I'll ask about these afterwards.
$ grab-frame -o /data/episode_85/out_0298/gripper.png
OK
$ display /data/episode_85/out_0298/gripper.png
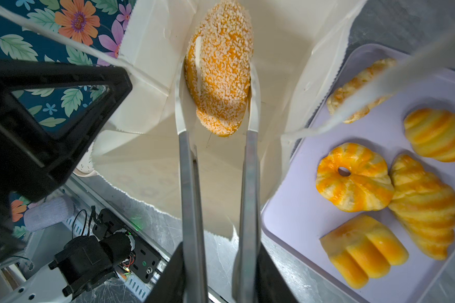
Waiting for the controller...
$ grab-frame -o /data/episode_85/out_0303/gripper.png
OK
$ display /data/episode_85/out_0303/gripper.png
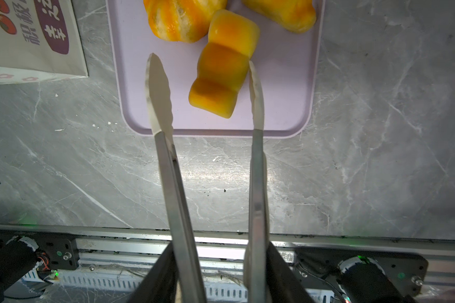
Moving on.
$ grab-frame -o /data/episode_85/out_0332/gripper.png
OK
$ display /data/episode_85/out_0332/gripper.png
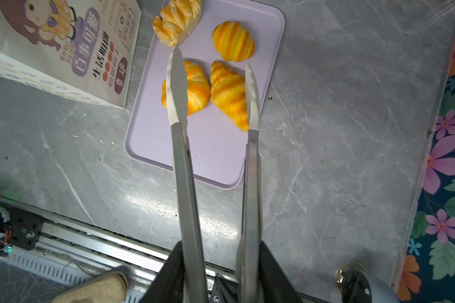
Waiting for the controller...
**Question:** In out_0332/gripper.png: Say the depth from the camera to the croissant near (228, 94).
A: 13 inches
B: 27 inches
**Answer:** A: 13 inches

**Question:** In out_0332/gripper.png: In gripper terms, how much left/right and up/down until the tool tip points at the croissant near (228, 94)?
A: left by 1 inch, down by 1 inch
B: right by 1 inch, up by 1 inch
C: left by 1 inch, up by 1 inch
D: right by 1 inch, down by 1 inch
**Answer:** B: right by 1 inch, up by 1 inch

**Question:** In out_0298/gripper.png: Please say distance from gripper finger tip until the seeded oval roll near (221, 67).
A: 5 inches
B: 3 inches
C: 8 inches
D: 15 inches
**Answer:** A: 5 inches

